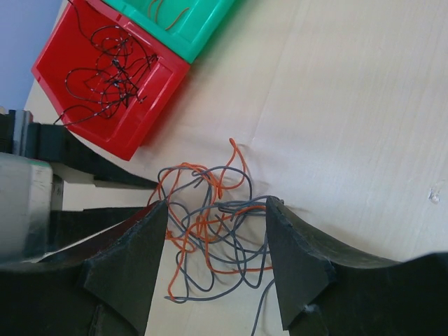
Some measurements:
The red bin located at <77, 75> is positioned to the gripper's left.
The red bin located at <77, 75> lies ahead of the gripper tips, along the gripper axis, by 0.246 metres.
